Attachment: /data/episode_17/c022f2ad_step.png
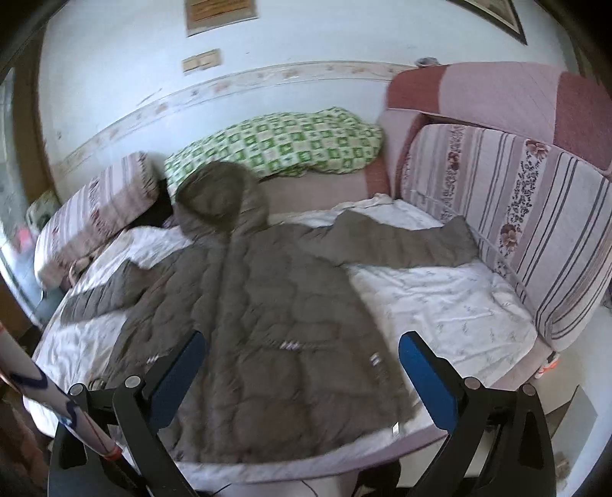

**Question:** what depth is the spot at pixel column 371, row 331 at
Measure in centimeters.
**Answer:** The camera is 35.3 centimeters from the spot at pixel column 371, row 331.

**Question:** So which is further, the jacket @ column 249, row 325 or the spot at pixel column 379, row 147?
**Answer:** The spot at pixel column 379, row 147 is further.

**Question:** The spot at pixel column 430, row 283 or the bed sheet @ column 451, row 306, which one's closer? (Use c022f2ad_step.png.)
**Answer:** The bed sheet @ column 451, row 306 is the nearer one.

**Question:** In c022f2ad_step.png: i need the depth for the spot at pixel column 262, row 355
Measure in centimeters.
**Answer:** About 34.1 centimeters.

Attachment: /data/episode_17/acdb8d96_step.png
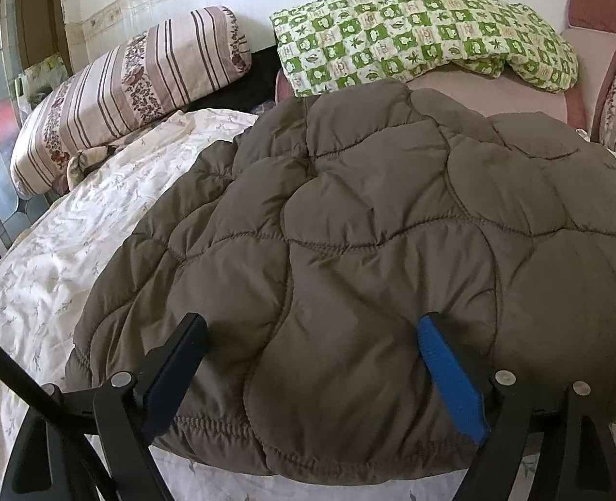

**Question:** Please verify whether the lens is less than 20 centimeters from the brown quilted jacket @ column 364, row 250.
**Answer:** yes

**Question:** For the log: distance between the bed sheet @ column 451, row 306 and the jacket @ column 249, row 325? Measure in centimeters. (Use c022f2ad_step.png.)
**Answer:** It comes to 39.0 centimeters.

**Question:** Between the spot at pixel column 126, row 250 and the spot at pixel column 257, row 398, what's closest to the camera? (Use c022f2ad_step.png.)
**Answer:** The spot at pixel column 257, row 398, it seems.

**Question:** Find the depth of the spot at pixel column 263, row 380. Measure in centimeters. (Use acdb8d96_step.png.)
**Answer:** 10.9 centimeters, roughly.

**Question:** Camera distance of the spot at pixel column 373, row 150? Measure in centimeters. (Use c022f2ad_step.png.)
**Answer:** Estimated at 74.9 centimeters.

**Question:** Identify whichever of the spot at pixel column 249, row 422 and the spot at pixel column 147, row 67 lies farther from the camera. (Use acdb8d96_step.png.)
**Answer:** The spot at pixel column 147, row 67 lies farther out.

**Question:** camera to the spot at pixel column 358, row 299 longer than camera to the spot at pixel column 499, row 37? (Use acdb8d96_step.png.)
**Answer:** no

